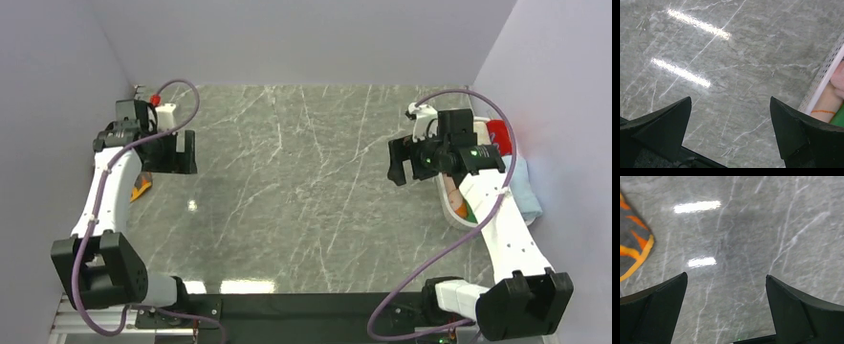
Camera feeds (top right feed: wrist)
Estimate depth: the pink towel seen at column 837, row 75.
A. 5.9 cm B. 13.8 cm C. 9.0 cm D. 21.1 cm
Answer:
D
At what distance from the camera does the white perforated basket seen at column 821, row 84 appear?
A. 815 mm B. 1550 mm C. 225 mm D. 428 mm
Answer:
C
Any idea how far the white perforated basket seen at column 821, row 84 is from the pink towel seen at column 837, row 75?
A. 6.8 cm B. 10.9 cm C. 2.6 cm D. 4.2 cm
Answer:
C
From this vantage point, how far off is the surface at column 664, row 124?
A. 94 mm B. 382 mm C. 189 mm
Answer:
A
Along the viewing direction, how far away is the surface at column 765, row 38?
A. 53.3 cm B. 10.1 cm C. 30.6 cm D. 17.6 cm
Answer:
C
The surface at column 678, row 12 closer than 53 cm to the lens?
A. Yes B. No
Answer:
A
